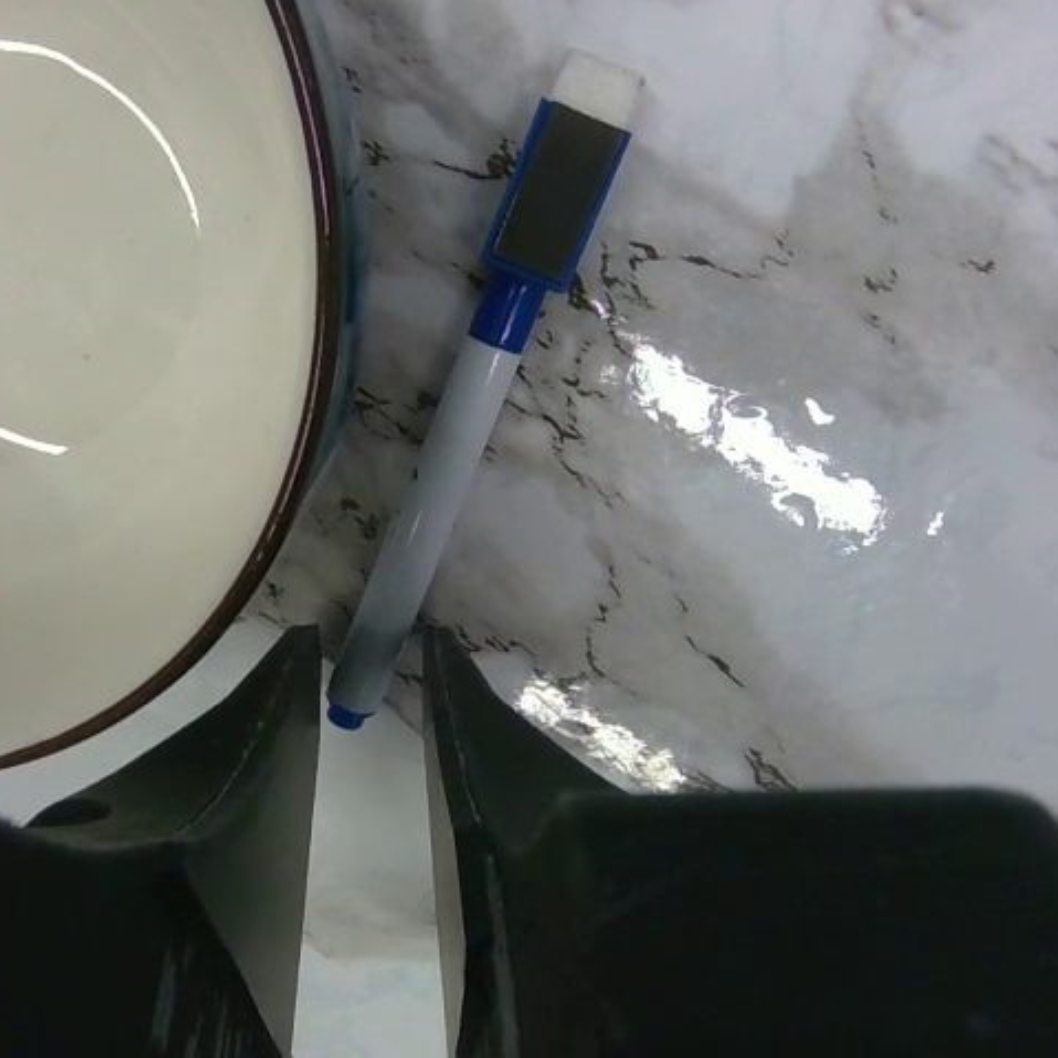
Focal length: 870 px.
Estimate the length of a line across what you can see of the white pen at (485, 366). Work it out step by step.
Real size: about 11.1 cm
Edge pixels: (342, 725), (606, 65)
Size in the image = sqrt((606 - 342)^2 + (725 - 65)^2) = 711 px
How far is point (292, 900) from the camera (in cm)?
11.3
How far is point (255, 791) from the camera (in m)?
0.09
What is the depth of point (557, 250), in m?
0.12
